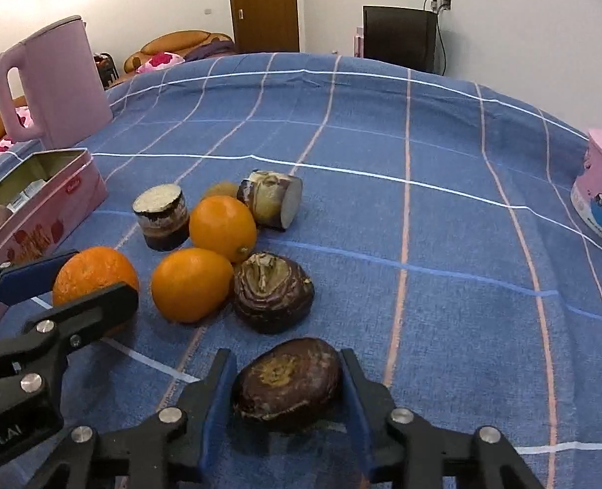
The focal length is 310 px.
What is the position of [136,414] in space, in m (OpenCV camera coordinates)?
(-0.071, 0.072, 0.102)

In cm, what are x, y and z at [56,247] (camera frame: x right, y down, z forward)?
(-19.4, -0.3, 18.5)

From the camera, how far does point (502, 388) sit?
0.348 ft

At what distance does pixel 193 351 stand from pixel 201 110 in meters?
0.333

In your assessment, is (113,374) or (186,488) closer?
(186,488)

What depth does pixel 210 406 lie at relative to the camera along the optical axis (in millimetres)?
76

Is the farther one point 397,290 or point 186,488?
point 397,290

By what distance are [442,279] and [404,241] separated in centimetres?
3.4

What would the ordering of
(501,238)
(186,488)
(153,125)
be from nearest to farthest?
(186,488) < (501,238) < (153,125)

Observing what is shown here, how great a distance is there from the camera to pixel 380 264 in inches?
6.47

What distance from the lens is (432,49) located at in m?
1.178

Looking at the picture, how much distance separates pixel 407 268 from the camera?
16.1 cm

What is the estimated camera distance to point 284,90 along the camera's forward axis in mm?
340

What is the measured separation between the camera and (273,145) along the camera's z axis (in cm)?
27.3

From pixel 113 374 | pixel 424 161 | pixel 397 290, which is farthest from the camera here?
pixel 424 161

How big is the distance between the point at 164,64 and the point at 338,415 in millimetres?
3658

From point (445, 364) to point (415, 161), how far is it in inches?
7.46

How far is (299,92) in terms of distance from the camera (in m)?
0.336

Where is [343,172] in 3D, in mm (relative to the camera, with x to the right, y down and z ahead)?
(34, -57, 236)

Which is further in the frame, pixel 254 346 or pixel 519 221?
pixel 519 221

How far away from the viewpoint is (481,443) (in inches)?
2.20

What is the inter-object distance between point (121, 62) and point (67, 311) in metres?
4.565

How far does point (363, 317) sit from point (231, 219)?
82 mm
